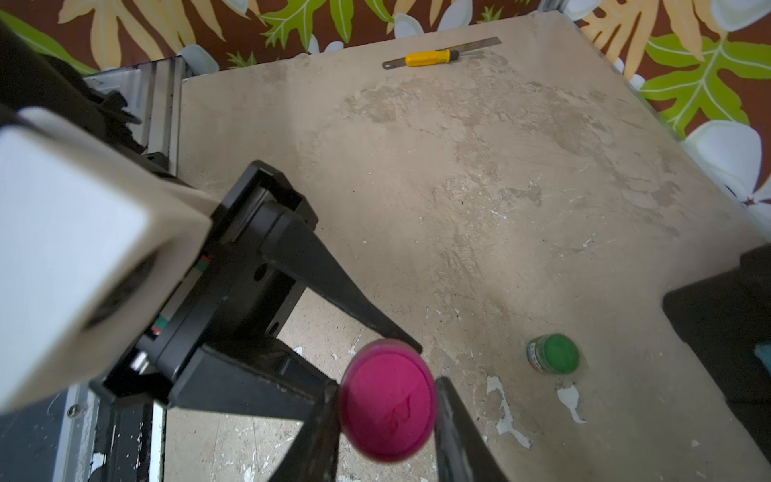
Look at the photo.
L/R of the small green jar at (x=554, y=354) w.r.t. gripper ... right
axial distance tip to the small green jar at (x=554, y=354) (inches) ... 4.6
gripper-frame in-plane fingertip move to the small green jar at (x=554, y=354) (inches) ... right: 6.1, then down: 4.3
